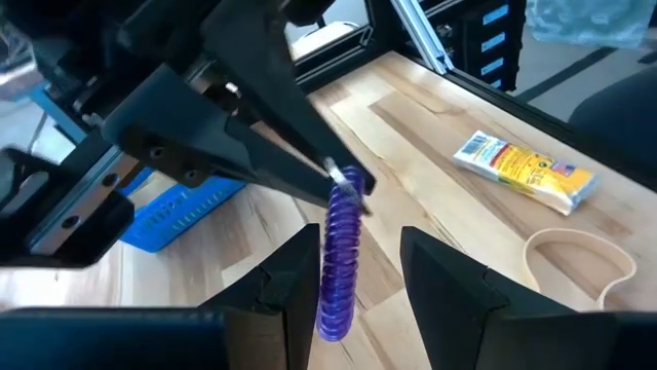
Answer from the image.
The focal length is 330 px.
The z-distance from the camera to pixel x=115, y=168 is 12.1 cm.
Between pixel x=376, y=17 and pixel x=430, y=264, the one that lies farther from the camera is pixel x=376, y=17.
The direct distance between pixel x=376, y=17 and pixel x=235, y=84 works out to 38.6 cm.
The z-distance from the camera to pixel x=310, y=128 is 11.1 cm.
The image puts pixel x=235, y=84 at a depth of 11.8 cm.
